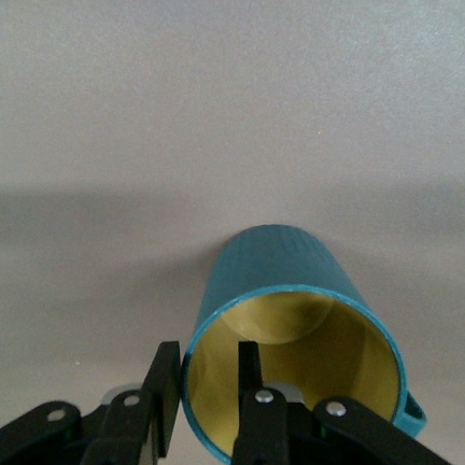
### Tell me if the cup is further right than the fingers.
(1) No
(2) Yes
2

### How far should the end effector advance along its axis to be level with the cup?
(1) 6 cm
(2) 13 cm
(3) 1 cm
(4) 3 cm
1

